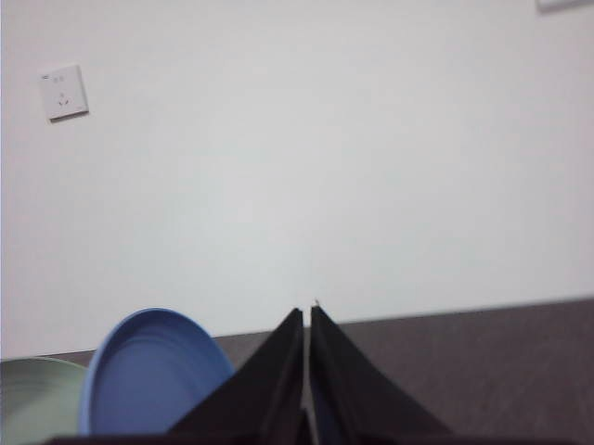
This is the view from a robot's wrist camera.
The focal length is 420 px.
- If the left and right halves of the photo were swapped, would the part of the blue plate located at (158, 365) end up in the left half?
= no
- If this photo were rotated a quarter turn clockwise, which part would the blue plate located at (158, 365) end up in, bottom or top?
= top
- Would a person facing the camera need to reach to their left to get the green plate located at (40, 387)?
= no
